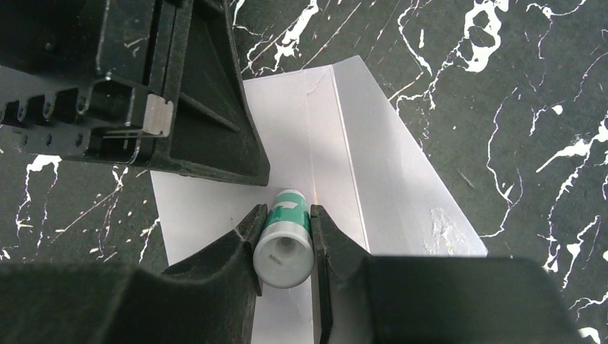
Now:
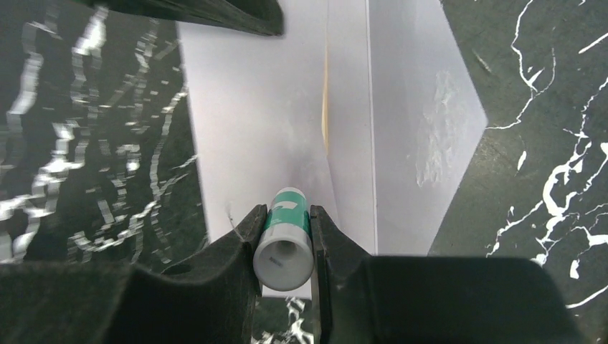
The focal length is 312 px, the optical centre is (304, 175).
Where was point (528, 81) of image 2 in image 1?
[504, 194]
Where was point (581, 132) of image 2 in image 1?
[550, 236]
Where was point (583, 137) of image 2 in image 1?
[553, 241]
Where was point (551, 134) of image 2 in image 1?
[528, 239]
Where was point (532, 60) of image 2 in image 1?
[504, 177]
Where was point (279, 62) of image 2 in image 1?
[279, 181]
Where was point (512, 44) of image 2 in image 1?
[487, 164]
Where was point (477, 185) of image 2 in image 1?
hidden
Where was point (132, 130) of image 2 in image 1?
[95, 258]
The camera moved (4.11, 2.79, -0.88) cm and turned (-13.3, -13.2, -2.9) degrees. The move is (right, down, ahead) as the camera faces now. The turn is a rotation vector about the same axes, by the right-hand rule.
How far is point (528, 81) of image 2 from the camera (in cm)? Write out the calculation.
Match in image 1: (504, 194)
Lens distortion: small
With the camera's turn undone = (504, 194) rotated by (13.3, 13.2, 2.9) degrees = (629, 132)
Parallax in x = 629 − 528 = 101 px
Pixels from centre = 629 − 304 = 325 px
Depth = (focal length × move right − pixels from centre × move ahead) / parallax = (312 × 4.11 − 325 × (-0.88)) / 101 = (1282.32 − (-286)) / 101 = 1568.32 / 101 = 15.5 cm
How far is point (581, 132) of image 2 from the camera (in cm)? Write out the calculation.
Match in image 1: (550, 236)
Lens distortion: small
With the camera's turn undone = (550, 236) rotated by (13.3, 13.2, 2.9) degrees = (683, 186)
Parallax in x = 683 − 581 = 102 px
Pixels from centre = 683 − 304 = 379 px
Depth = (focal length × move right − pixels from centre × move ahead) / parallax = (312 × 4.11 − 379 × (-0.88)) / 102 = (1282.32 − (-333.52)) / 102 = 1615.84 / 102 = 15.8 cm
